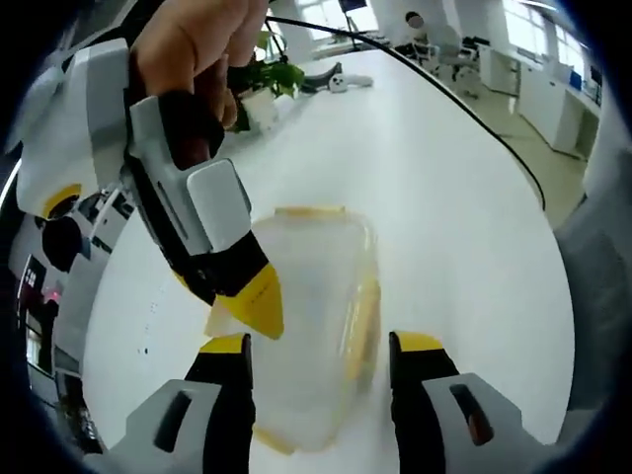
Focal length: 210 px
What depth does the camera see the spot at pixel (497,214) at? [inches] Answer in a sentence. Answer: The camera is separated from the spot at pixel (497,214) by 7.2 inches.
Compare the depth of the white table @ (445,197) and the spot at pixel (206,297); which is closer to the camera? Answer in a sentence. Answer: From the camera's viewpoint, the closer of the white table @ (445,197) and the spot at pixel (206,297) is the spot at pixel (206,297).
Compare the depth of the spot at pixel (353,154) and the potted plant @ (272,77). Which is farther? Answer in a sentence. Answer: Of the spot at pixel (353,154) and the potted plant @ (272,77), the one sitting further away is the potted plant @ (272,77).
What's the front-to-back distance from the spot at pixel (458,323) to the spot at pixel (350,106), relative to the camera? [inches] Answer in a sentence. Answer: From the camera, the spot at pixel (350,106) is more distant than the spot at pixel (458,323) by 11.4 inches.
